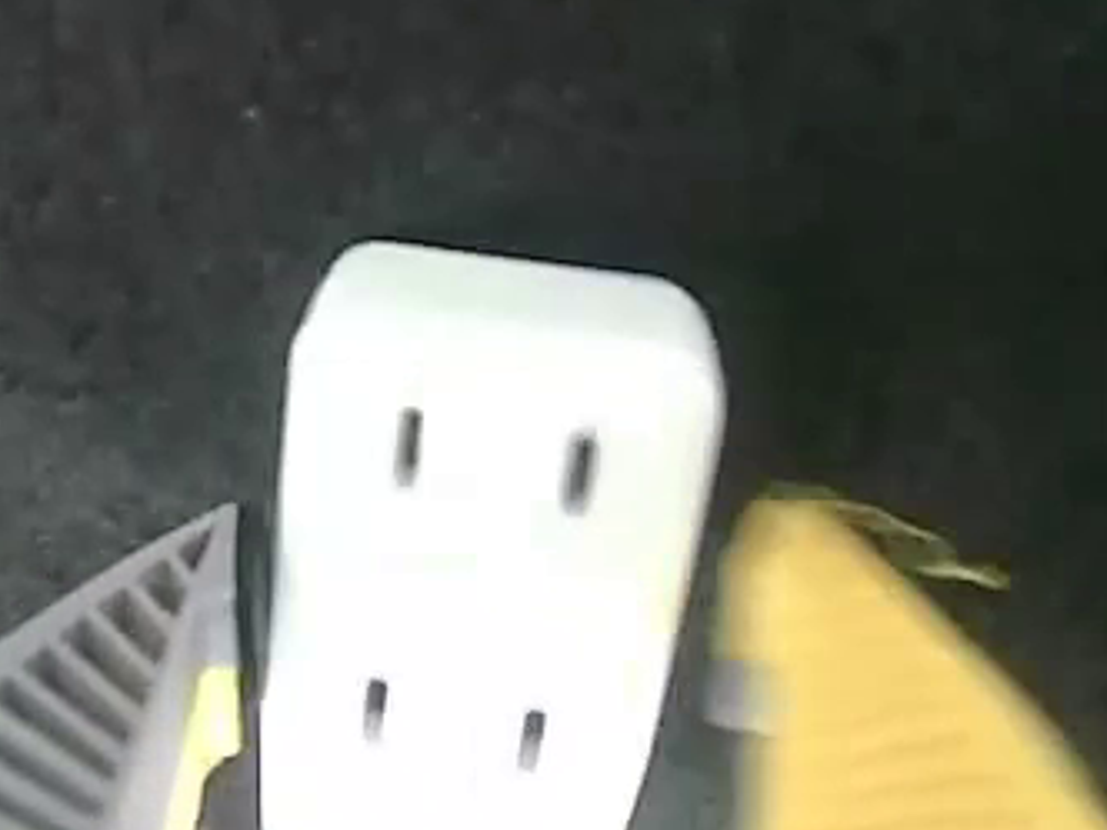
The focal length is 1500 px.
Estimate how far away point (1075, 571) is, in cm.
13.7
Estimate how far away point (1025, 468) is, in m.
0.14
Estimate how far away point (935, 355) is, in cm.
13.5
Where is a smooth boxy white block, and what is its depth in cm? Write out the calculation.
Position in the image: (498, 425)
Endpoints: (273, 569), (680, 621)
Size in the image = √((680 − 273)² + (621 − 569)²) = 410 px
True size ≈ 3.4 cm
Depth = focal length × true size ÷ size in the image = 1500 × 3.4 ÷ 410 = 12.4 cm
